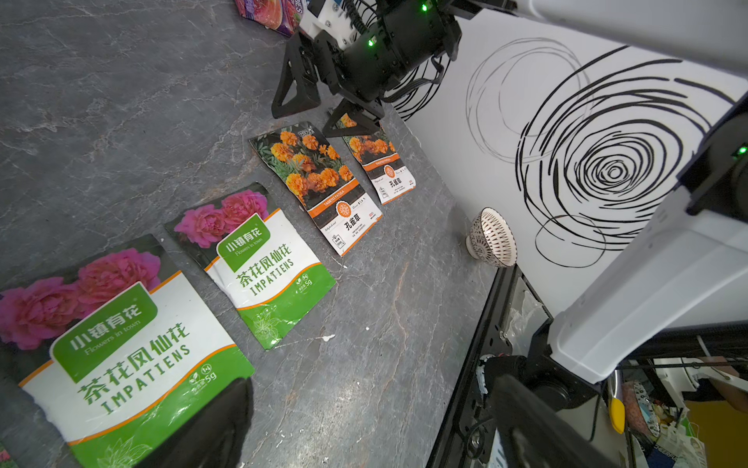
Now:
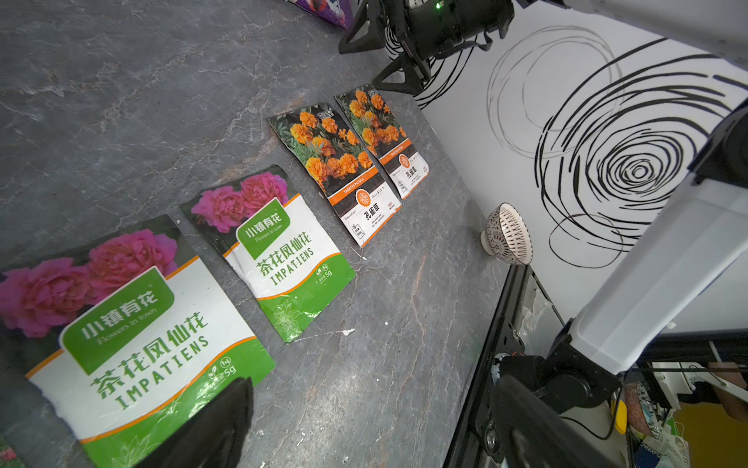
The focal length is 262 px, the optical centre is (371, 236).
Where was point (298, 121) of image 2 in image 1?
[279, 140]
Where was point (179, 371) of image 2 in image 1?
[161, 378]
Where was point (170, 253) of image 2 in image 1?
[153, 269]
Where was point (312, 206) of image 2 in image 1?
[292, 219]
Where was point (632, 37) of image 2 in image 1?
[595, 45]
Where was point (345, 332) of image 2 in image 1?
[325, 338]
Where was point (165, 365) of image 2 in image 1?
[148, 373]
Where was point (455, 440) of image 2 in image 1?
[439, 441]
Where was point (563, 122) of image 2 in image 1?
[538, 127]
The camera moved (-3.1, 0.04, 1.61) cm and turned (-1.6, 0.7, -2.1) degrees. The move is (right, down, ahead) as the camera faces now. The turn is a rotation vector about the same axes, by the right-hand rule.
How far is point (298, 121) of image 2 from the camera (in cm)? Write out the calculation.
Match in image 1: (279, 140)
Lens distortion: small
With the camera's turn undone = (279, 140) rotated by (1.6, -0.7, 2.1) degrees = (278, 128)
Parallax in x = 278 - 298 = -20 px
Pixels from centre = 278 - 371 = -93 px
Depth = (focal length * move right - pixels from centre * move ahead) / parallax = (262 * (-3.1) - (-93) * 1.61) / (-20) = (-812.2 - (-149.73)) / (-20) = -662.47 / (-20) = 33.1 cm
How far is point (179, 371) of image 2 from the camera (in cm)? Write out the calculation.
Match in image 1: (161, 378)
Lens distortion: small, but non-square pixels can throw off triangulation
Estimated depth ≈ 18.4 cm
